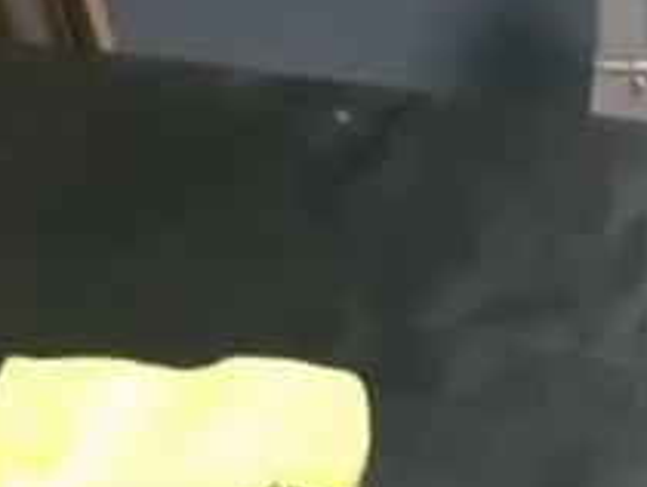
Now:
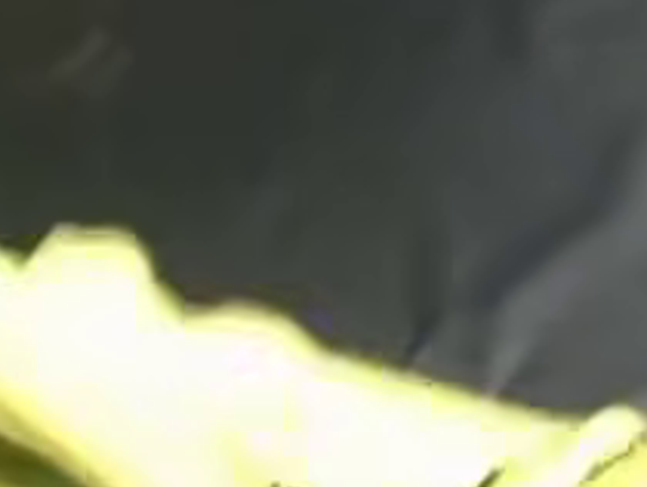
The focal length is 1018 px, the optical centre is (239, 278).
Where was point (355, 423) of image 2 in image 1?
out of view
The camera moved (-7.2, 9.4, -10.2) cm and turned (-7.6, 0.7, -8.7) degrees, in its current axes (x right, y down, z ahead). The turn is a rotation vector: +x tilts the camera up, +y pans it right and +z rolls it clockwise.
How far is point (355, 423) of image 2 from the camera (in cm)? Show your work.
In image 1: out of view, so can't triangulate
Depth ≈ 28.5 cm
